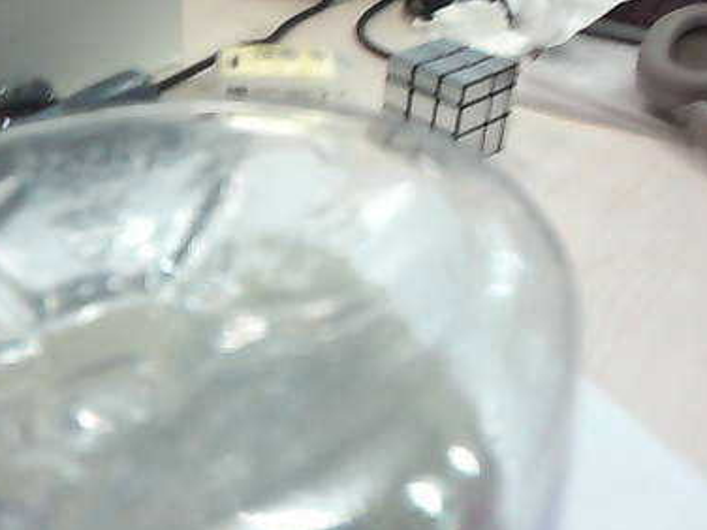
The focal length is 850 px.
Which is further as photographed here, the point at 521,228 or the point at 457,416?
the point at 521,228

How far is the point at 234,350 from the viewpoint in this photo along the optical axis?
0.35m

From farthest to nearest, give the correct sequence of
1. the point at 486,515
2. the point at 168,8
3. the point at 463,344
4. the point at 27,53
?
the point at 168,8
the point at 27,53
the point at 463,344
the point at 486,515

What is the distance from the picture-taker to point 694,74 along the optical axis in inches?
21.85

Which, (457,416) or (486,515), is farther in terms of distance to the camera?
(457,416)

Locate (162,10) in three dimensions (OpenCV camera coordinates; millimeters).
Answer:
(-131, -176, 575)

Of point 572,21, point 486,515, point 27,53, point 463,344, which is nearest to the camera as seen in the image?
point 486,515

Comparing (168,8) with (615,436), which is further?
(168,8)

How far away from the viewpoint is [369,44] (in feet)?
2.20

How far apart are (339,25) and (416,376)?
44.2cm

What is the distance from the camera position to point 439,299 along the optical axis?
38.9cm

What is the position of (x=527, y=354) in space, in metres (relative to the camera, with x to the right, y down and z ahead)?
(0.074, 0.038, 0.369)

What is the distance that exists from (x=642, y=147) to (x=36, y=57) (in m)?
0.38

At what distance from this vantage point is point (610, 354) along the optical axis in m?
0.38

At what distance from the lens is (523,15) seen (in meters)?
0.69

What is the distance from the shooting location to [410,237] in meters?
0.43

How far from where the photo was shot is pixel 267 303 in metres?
0.37

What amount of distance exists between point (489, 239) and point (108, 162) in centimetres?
19.8

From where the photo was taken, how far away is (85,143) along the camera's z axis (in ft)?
1.41

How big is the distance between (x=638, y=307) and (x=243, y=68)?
0.939ft

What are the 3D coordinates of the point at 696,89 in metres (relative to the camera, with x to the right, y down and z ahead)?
(0.220, -0.113, 0.551)

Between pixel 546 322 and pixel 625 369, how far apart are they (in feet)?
0.13

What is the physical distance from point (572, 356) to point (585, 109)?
27.3 centimetres
